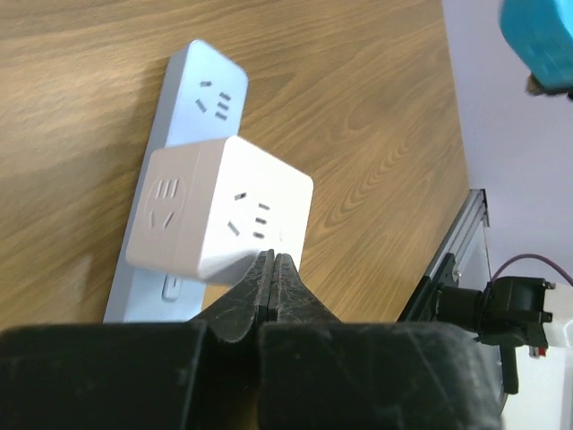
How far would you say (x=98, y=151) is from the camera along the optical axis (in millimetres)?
181

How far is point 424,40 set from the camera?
1.671ft

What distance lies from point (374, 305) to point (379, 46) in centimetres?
30.3

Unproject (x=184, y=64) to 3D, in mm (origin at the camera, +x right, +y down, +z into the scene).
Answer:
(-57, -85, 189)

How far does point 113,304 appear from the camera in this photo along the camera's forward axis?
17.6 centimetres

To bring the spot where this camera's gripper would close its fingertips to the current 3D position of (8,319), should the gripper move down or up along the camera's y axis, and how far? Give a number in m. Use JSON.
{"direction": "down", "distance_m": 0.028}

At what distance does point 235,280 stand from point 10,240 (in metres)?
0.10

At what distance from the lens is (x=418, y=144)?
494 mm

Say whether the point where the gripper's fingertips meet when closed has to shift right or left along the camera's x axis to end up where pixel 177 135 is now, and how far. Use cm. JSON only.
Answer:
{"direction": "left", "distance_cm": 5.3}

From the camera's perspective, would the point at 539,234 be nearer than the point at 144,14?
No

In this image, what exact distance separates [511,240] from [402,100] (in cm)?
48.1

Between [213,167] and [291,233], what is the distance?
49mm

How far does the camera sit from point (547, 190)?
0.65 m

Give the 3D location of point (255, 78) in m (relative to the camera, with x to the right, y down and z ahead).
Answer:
(-0.025, -0.107, 0.263)

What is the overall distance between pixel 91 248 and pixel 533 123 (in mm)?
696

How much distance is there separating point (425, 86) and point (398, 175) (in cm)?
16.7

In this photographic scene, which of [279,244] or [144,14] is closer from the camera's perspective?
[279,244]

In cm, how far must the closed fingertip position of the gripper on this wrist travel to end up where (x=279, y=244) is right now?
1.0

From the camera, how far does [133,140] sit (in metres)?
0.20

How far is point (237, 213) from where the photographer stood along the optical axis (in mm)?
139

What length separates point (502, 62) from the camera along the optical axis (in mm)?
573

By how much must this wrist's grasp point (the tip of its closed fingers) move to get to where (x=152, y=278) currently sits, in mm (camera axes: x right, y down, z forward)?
(-63, 13, 27)

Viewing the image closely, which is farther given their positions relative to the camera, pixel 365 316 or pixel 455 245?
pixel 455 245

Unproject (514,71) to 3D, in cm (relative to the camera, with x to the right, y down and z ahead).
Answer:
(37.2, -24.6, 57.2)

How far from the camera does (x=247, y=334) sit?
65 millimetres

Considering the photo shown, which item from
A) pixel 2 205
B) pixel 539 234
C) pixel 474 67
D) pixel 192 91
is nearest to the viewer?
pixel 2 205

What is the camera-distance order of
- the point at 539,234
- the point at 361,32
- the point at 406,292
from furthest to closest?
the point at 539,234 → the point at 406,292 → the point at 361,32
